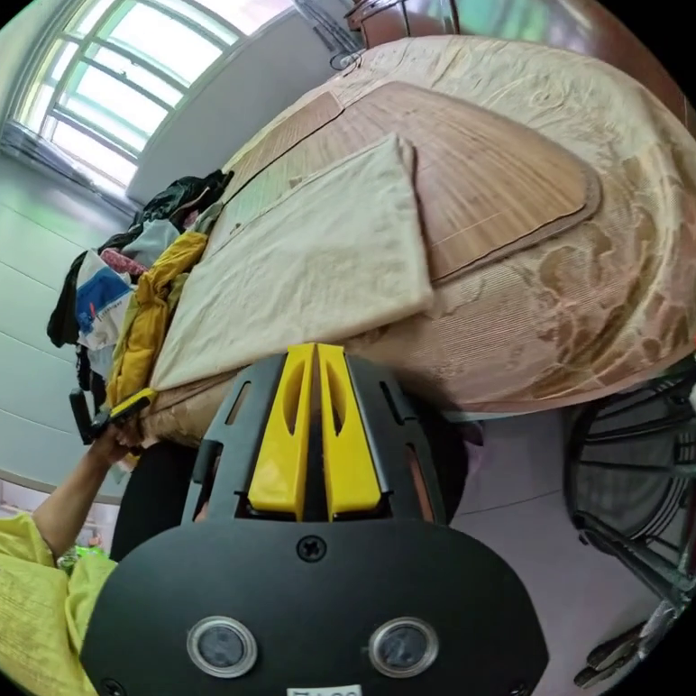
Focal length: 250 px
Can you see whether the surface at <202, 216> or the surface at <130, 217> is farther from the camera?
The surface at <130, 217>.
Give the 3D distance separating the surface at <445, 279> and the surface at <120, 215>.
368.2 centimetres.
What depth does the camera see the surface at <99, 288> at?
65.5 centimetres.
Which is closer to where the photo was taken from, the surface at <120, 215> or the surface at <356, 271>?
The surface at <356, 271>.
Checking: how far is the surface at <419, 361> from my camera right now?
24.7 centimetres.
